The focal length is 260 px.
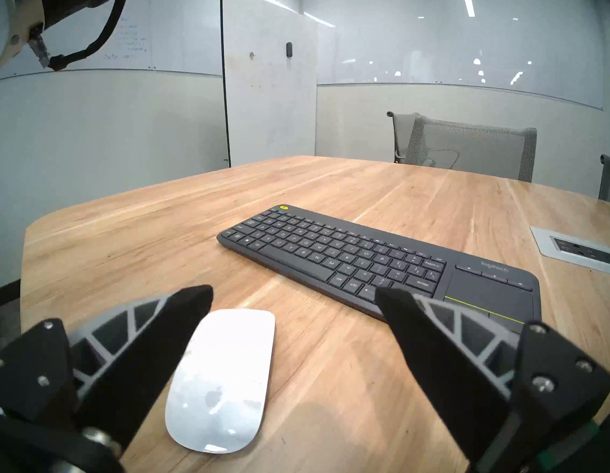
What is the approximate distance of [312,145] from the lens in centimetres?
288.8

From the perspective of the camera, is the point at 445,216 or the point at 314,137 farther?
the point at 314,137

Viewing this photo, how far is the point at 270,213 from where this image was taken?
1.272ft

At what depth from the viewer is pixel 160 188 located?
58.7 cm

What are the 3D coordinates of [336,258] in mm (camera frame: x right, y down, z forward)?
(34, 23, 283)

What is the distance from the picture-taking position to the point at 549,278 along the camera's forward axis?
0.892 feet

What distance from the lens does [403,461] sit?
12.3 centimetres

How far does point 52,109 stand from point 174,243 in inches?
65.97

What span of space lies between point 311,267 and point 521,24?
2760 millimetres

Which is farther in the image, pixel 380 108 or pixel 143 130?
pixel 380 108

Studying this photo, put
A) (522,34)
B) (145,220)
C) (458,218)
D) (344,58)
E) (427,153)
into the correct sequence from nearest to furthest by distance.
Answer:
1. (145,220)
2. (458,218)
3. (427,153)
4. (522,34)
5. (344,58)

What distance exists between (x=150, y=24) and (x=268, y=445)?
2.219 metres

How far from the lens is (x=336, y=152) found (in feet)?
9.554

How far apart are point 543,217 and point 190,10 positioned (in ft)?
7.760

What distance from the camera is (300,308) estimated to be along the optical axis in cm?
23.4

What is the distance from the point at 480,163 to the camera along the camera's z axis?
90.4cm

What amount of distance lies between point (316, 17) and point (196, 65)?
153.9cm

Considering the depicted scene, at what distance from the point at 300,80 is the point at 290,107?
0.935 feet

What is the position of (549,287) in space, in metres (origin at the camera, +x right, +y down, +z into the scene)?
(0.274, 0.061, 0.257)

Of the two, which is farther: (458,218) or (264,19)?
(264,19)

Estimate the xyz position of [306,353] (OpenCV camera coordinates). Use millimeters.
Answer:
(1, 86, 191)

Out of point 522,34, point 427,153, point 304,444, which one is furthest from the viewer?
point 522,34

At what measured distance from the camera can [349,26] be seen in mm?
2305
